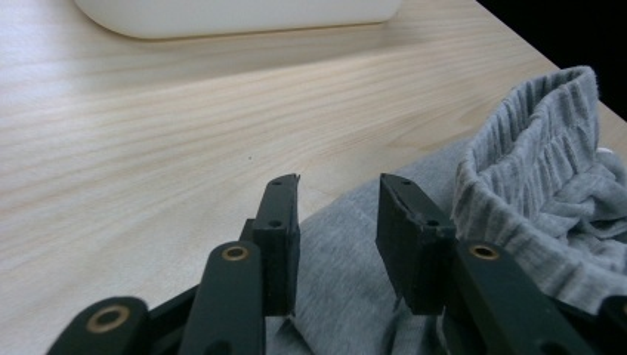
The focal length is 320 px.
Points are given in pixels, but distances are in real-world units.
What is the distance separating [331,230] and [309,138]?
67 millimetres

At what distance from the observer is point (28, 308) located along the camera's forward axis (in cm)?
10.0

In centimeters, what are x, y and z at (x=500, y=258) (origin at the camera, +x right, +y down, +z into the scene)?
(3.8, 1.6, 6.5)

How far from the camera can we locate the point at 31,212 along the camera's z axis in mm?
115

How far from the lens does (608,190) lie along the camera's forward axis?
189 millimetres

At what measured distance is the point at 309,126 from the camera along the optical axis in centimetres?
19.0

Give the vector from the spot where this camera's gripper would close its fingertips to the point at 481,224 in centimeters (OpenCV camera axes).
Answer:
(5.7, 1.1, 1.4)

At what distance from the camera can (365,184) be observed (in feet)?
0.553

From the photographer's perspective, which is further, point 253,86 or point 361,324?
point 253,86

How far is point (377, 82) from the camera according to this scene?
244 millimetres

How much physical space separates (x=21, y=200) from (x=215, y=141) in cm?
7.7

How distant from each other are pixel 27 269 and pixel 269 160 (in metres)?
0.102

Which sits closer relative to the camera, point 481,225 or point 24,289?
point 24,289

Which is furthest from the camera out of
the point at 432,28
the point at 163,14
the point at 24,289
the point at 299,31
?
the point at 432,28

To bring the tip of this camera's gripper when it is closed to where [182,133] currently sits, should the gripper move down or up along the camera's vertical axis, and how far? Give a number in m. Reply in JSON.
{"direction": "up", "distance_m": 0.029}

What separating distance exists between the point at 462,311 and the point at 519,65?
1.321 feet

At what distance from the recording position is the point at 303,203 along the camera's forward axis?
157 mm

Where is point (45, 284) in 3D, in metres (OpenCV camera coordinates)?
(-0.088, 0.035, 0.104)

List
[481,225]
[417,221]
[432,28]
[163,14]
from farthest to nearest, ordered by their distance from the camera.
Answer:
[432,28] → [163,14] → [481,225] → [417,221]

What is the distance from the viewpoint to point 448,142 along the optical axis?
9.08 inches

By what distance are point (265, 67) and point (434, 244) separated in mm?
170

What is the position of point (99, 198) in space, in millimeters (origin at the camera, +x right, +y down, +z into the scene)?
(-84, 8, 126)

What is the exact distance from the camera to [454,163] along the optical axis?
19.9 cm

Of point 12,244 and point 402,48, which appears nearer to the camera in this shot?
point 12,244

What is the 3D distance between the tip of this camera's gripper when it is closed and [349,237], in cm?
2.9

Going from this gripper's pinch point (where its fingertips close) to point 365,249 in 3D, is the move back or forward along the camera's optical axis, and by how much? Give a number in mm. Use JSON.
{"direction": "forward", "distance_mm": 20}

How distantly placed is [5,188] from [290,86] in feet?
0.479
